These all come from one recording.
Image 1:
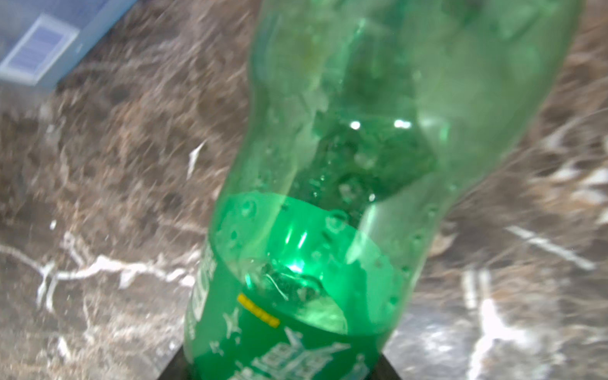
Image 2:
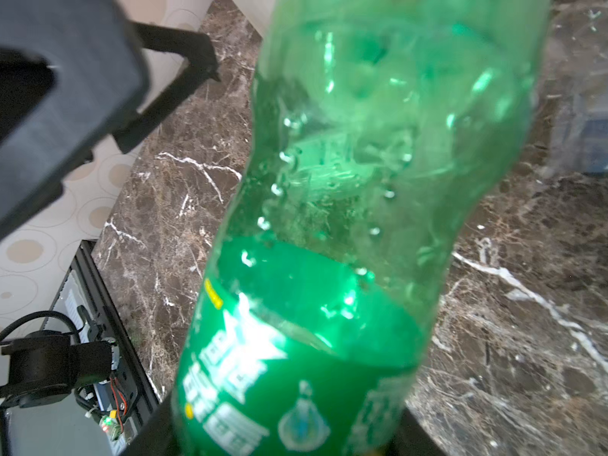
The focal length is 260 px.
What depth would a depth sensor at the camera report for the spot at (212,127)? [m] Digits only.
0.431
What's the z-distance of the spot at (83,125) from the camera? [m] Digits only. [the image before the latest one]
0.127
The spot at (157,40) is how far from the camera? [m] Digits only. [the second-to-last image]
0.116
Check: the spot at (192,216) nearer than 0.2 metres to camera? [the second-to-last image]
yes
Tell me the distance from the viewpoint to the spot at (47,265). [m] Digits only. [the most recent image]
0.552
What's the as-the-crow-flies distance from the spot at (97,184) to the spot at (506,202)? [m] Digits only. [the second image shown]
0.732
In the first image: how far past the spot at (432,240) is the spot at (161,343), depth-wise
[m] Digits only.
0.027
